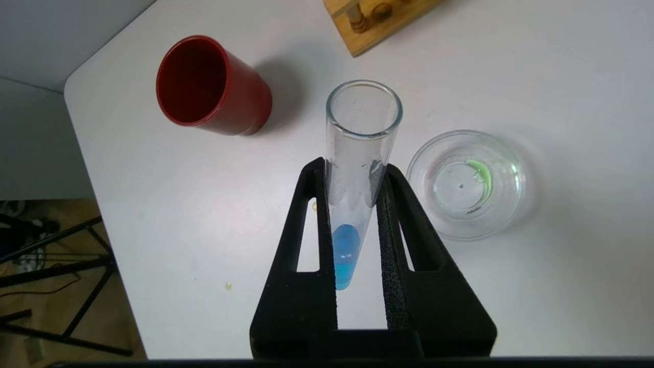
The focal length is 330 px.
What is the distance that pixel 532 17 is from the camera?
0.29 metres

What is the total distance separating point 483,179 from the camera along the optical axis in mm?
294

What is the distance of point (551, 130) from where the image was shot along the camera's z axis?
280 mm

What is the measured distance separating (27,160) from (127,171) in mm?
383

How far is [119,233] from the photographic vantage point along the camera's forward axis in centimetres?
44.0

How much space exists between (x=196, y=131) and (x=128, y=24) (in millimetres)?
197

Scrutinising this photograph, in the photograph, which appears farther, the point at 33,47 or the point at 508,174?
the point at 33,47

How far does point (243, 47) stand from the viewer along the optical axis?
38.7 centimetres

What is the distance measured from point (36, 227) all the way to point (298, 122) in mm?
1934

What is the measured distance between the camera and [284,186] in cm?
36.1

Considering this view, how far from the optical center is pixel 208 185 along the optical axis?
0.40 m

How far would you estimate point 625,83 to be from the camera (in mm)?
265

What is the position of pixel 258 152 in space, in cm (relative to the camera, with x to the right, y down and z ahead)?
(-7.4, -3.3, 37.4)

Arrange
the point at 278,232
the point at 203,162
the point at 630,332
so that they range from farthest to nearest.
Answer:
the point at 203,162 > the point at 278,232 > the point at 630,332

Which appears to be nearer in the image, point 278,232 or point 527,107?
point 527,107

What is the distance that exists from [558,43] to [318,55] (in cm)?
22.1

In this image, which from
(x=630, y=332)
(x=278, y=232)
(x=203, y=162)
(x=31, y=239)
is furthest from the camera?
(x=31, y=239)

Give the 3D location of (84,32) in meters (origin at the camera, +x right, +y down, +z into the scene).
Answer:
(-0.318, -0.197, 0.433)

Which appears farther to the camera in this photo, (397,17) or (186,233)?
(186,233)

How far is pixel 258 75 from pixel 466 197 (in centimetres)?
24.3

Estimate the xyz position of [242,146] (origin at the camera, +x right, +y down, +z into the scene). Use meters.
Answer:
(-0.094, -0.040, 0.382)

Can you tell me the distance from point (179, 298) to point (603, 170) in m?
0.46

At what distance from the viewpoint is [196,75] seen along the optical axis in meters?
0.34
